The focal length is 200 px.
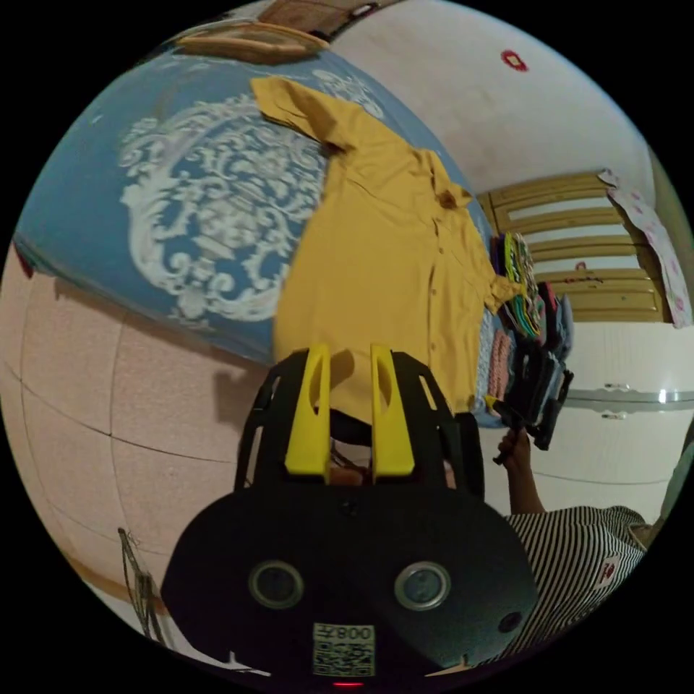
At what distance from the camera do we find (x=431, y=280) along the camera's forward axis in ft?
1.46

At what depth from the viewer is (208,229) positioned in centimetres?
17.4

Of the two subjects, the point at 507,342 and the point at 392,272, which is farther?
the point at 507,342

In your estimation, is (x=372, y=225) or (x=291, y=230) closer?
(x=291, y=230)

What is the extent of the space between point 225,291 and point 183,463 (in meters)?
0.86

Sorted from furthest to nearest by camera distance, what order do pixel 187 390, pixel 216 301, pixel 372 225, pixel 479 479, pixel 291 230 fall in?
pixel 187 390 → pixel 479 479 → pixel 372 225 → pixel 291 230 → pixel 216 301

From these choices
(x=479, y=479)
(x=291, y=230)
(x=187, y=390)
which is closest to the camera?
(x=291, y=230)

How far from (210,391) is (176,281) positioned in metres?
0.68

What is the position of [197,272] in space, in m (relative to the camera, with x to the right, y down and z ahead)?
(-0.165, -0.089, 0.174)

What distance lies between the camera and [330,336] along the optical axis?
0.28m

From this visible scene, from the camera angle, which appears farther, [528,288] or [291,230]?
[528,288]

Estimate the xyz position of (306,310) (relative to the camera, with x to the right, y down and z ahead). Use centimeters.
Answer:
(-5.6, -5.7, 25.8)

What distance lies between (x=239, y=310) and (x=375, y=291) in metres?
0.21

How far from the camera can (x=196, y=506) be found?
602 mm

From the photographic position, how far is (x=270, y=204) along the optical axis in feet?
0.72

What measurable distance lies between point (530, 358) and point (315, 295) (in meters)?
1.40

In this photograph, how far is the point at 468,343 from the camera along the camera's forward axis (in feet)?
1.76

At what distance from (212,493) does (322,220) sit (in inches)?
42.55

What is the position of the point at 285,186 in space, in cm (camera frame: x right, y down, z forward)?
(-9.4, -24.6, 23.0)

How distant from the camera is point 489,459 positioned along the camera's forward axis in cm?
142.7

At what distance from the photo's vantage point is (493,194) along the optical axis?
1.83 m

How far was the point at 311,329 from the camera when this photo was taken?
264mm

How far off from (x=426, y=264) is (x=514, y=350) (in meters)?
1.13
